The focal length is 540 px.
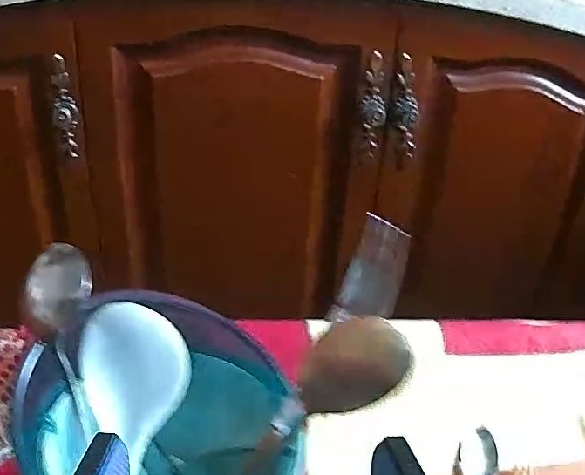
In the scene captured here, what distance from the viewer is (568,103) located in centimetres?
70.4

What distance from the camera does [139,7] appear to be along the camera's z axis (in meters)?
0.597

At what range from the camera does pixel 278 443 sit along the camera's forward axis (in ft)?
0.686

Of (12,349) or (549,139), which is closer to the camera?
(12,349)

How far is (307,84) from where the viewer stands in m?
0.676

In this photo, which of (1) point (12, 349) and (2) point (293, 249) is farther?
(2) point (293, 249)

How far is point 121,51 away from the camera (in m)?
0.627

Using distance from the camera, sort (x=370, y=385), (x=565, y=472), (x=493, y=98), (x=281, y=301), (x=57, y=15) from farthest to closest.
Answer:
(x=281, y=301), (x=493, y=98), (x=57, y=15), (x=565, y=472), (x=370, y=385)

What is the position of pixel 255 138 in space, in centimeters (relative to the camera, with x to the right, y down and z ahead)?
(-4.8, -13.3, 70.9)

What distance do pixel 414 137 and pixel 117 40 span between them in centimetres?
41.0

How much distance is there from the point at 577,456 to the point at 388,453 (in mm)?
323

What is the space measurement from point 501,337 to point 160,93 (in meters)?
0.504

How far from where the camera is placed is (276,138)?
71.0 centimetres

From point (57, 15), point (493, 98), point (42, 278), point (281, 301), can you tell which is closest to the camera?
point (42, 278)

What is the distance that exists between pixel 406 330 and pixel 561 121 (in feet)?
1.755

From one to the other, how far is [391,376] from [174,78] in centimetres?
56.9

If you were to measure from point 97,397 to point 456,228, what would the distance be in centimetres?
68.2

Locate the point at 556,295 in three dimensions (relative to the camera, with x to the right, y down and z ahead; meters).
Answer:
(0.482, 0.089, 0.892)

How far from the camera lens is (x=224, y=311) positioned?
858 millimetres

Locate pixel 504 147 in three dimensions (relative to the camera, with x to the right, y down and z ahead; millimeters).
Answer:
(309, -138, 739)

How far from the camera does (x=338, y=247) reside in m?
0.810

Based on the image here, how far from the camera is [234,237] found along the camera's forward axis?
30.96 inches

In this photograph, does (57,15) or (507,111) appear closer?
(57,15)
